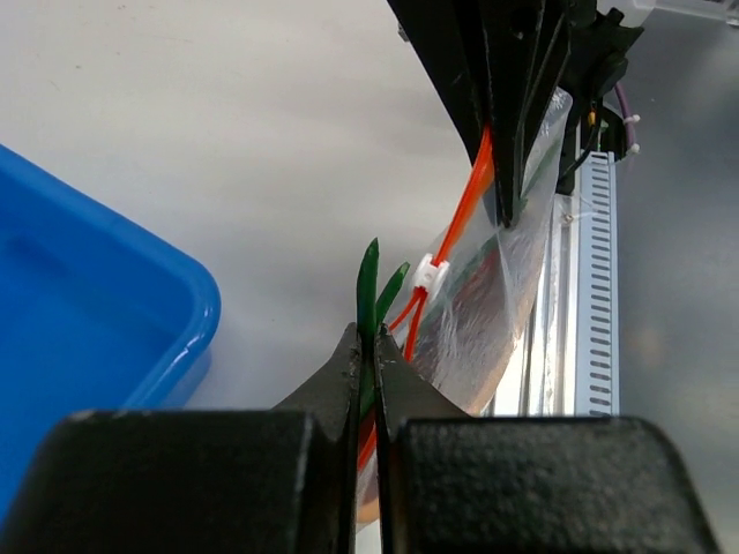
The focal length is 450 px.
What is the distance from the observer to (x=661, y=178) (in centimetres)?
49.9

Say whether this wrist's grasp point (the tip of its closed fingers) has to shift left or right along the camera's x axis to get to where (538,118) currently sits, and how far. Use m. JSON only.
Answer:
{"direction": "right", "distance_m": 0.065}

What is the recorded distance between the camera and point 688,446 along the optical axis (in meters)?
0.38

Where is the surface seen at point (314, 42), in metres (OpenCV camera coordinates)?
(-0.074, -0.298, 0.561)

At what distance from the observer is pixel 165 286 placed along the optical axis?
0.32m

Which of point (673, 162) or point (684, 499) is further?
point (673, 162)

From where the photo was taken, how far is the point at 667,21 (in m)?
0.61

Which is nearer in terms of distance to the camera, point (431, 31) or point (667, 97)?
point (431, 31)

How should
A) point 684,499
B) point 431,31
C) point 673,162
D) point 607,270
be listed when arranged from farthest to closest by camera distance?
point 673,162, point 607,270, point 431,31, point 684,499

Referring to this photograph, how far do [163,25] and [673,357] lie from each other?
683 mm

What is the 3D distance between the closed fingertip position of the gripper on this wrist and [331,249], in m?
0.30

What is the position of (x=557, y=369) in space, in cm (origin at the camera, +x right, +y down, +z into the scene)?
(16.5, 8.0, 40.4)

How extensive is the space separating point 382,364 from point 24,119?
1.880 feet

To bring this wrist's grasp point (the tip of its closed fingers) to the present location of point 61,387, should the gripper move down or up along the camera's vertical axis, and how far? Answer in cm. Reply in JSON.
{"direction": "down", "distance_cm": 7.2}

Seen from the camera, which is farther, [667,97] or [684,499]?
[667,97]

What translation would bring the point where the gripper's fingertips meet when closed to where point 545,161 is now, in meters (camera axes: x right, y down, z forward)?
(0.079, -0.071, 0.052)

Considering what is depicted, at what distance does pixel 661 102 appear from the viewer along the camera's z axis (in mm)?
549

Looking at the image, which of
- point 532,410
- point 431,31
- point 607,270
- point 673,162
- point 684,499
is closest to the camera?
point 684,499

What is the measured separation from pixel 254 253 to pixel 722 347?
452mm

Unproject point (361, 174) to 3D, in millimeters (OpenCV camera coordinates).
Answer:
(-12, -112, 479)

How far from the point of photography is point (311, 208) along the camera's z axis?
0.46 meters

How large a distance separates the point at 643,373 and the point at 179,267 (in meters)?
0.40

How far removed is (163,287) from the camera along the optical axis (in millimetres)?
319

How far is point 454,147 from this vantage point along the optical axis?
1.649 feet

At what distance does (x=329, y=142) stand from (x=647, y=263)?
0.35 m

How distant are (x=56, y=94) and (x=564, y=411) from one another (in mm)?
627

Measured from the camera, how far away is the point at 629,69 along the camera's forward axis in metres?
0.57
